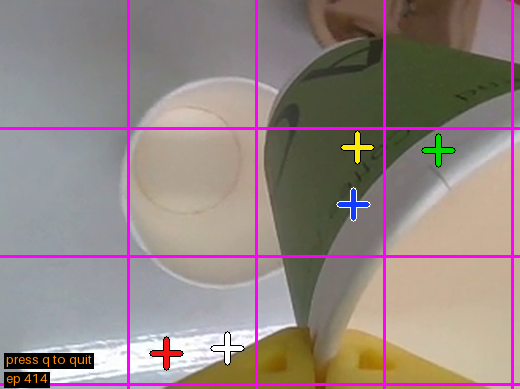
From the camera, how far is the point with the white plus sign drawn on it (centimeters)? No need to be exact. 38 cm
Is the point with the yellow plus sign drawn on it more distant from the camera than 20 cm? no
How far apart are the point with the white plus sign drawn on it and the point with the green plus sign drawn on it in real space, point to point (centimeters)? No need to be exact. 32 cm
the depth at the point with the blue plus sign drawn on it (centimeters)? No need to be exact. 9 cm
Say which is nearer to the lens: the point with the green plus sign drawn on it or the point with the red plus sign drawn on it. the point with the green plus sign drawn on it
